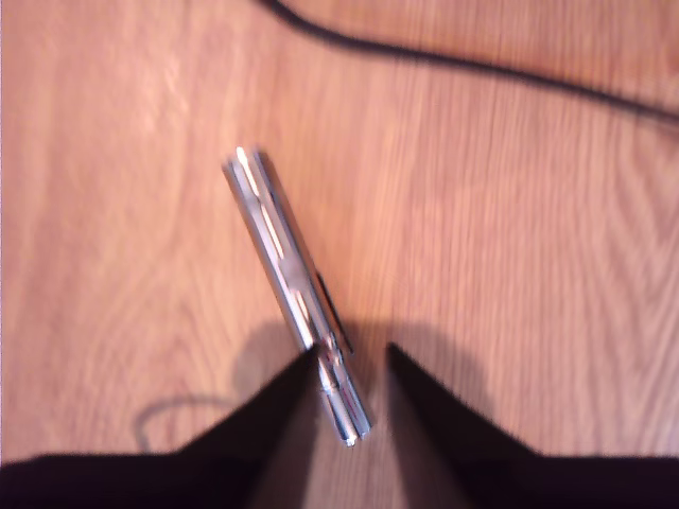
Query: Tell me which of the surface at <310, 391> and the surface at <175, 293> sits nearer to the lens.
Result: The surface at <310, 391> is nearer.
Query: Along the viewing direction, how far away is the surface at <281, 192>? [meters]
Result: It's 0.177 m away.
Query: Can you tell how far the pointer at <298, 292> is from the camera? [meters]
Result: Approximately 0.172 m.
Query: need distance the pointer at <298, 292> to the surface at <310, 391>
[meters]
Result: Looks like 0.069 m.
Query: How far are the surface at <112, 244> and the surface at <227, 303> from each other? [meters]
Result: They're about 0.046 m apart.
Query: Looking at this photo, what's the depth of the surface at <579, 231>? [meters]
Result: 0.203 m or so.
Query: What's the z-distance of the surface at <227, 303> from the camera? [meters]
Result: Approximately 0.182 m.
